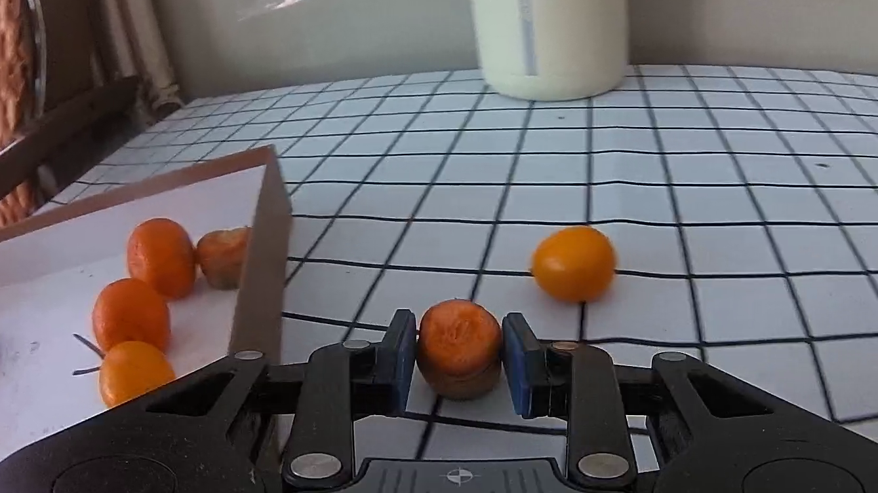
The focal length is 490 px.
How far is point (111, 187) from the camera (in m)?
0.383
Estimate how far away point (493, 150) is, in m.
0.325
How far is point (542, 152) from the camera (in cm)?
31.5
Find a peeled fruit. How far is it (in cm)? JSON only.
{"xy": [221, 249], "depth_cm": 22.0}
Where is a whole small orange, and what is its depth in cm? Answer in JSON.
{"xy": [575, 264], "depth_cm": 18.2}
